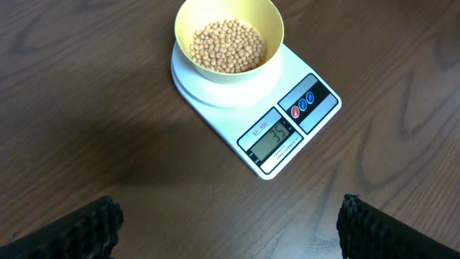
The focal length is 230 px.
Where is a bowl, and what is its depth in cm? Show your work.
Position in the image: (200, 11)
Edges: (177, 41), (282, 41)
Size in the image = 282 - 177 = 105 px
True size ≈ 11.5 cm
Depth = focal length * true size / size in the image = 230 * 11.5 / 105 = 25.2 cm
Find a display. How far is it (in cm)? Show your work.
Position in the image: (278, 133)
Edges: (256, 155), (284, 127)
Size in the image = sqrt((284 - 256)^2 + (155 - 127)^2) = 40 px
True size ≈ 5.0 cm
Depth = focal length * true size / size in the image = 230 * 5.0 / 40 = 28.8 cm
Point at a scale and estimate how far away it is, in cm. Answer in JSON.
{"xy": [267, 112], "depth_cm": 29.1}
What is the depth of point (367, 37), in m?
0.36
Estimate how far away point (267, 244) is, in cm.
26.5
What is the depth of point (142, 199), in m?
0.27
